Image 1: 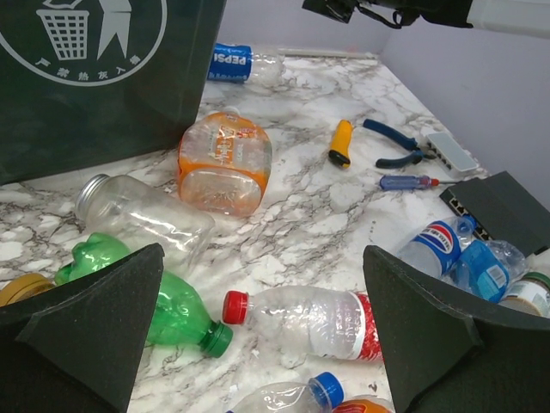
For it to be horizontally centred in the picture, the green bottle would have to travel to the right.
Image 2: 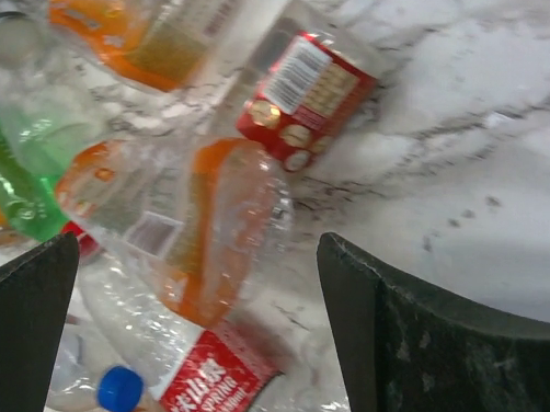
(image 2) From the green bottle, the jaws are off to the right as seen in the photo.
